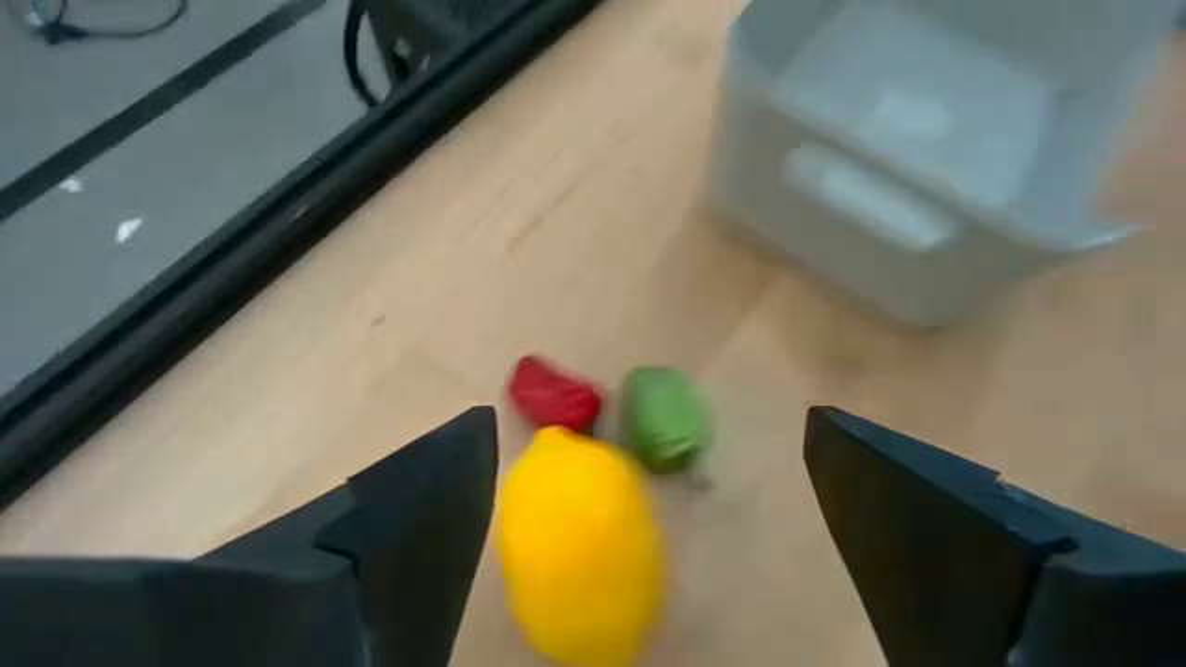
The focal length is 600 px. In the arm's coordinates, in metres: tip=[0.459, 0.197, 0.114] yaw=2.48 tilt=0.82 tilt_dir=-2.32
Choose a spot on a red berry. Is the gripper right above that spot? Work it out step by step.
Red berry: pixel (553, 393)
Going straight down, the gripper lands at: (617, 511)
Offset right in the picture ≈ -0.019 m
Offset up in the picture ≈ 0.044 m
Picture right, in the arm's axes = (cos(yaw), sin(yaw)) = (cos(2.48), sin(2.48)) = (-0.789, 0.614)
Picture up, in the arm's axes = (-sin(yaw), cos(yaw)) = (-0.614, -0.789)
Move = offset right × picture right + offset up × picture up = -0.019 × (-0.789, 0.614) + 0.044 × (-0.614, -0.789) = (-0.012, -0.046) m
New position = tip + move = (0.459, 0.197) + (-0.012, -0.046) = (0.447, 0.151) m
Distance to move = √((-0.012)² + (-0.046)²) = 0.048 m
Lined up (within 0.02 m)? 0.048 ≥ 0.02, so no
